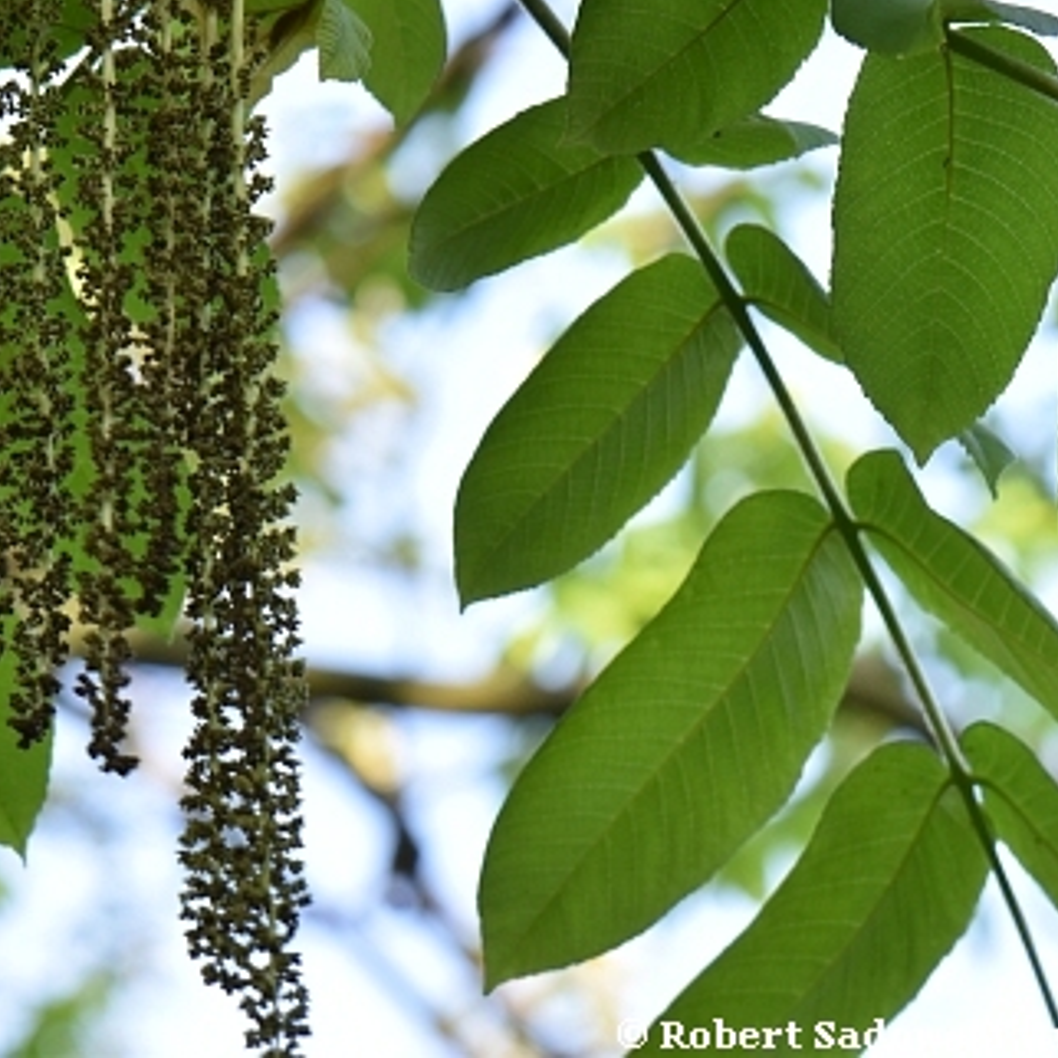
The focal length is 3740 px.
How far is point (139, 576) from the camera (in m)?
0.588
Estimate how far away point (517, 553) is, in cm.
70.8
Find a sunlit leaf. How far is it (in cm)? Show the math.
Position in the image: (671, 744)
Edge pixels: (494, 980), (829, 540)
Size in the image = √((829 - 494)² + (980 - 540)²) = 553 px
Physical size ≈ 10.3 cm
Depth = focal length · physical size / size in the image = 3740 · 10.3 / 553 = 69.7 cm
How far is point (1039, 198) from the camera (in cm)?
63.4
